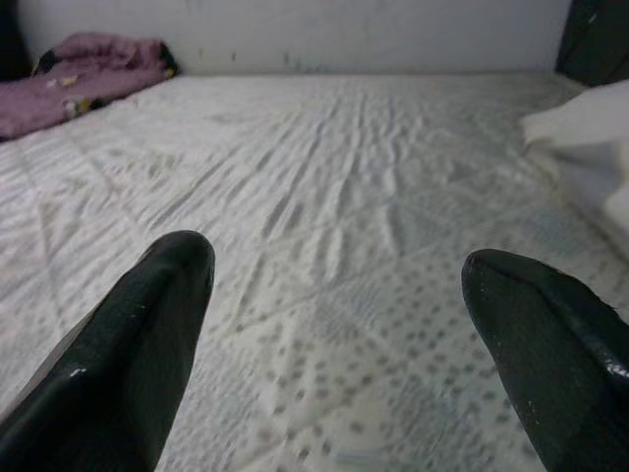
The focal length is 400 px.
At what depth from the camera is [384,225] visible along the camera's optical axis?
465mm

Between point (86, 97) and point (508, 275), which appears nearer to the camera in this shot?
point (508, 275)

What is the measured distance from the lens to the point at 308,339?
0.313 m

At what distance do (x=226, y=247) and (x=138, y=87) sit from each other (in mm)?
1000

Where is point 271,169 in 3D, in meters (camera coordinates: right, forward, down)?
(-0.069, 0.623, -0.102)

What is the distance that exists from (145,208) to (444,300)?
0.387 meters

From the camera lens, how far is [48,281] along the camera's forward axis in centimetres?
39.3

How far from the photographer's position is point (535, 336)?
73mm

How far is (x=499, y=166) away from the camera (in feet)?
2.009

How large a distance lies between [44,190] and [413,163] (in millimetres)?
561

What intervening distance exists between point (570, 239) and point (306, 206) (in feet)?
0.999

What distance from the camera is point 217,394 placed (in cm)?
27.2

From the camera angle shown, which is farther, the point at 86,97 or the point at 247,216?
the point at 86,97

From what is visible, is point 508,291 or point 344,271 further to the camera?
point 344,271

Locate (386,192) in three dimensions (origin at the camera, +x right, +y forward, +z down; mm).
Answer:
(96, 542, -58)

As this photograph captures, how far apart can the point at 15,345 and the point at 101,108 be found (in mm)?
895

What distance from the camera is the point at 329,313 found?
339 mm

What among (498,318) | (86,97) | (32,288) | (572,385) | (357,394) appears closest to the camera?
(572,385)

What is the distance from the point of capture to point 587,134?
46.5 cm

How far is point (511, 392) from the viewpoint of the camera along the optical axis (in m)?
0.082

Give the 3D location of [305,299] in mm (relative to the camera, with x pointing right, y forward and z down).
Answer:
(-9, 355, 57)

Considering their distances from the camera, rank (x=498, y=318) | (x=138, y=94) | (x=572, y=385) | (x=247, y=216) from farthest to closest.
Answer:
1. (x=138, y=94)
2. (x=247, y=216)
3. (x=498, y=318)
4. (x=572, y=385)

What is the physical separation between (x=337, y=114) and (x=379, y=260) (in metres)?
0.559
